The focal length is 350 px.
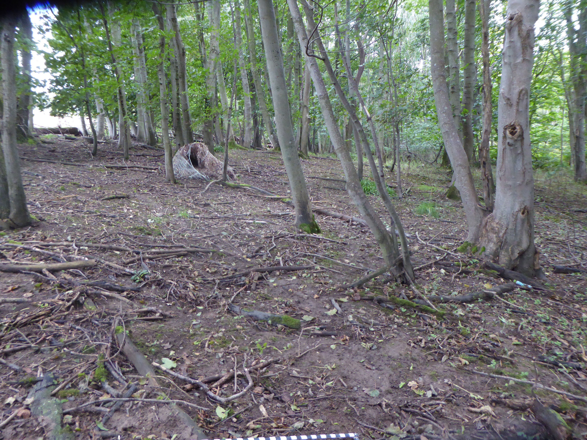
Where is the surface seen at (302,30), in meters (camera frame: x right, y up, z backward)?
(0.11, 2.35, -4.37)

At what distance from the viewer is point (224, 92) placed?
15.2 metres

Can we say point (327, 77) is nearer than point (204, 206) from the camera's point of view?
No

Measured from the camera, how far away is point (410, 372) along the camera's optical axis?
10.0 ft

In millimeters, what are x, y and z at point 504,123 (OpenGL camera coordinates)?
(2793, 1283, -4680)

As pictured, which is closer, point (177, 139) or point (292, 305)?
point (292, 305)

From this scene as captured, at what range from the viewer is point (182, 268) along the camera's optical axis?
453cm

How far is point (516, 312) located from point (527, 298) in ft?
1.50

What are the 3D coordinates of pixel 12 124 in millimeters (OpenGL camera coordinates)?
(-3473, 1187, -4367)

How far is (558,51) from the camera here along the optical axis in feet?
39.2

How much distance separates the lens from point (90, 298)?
342cm

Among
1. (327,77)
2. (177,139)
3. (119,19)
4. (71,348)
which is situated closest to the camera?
(71,348)

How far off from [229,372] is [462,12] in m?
14.7

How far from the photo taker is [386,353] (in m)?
3.34

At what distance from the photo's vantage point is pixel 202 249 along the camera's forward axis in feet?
16.6

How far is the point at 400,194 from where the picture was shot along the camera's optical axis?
32.5ft

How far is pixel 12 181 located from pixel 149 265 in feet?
6.85

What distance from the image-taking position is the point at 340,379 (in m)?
2.96

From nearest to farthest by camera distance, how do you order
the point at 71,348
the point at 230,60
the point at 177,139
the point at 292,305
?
the point at 71,348 < the point at 292,305 < the point at 177,139 < the point at 230,60

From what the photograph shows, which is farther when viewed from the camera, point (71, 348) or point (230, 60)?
point (230, 60)

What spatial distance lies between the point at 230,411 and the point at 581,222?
8.95 metres

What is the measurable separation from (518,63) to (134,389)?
548 centimetres

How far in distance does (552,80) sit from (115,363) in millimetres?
16829
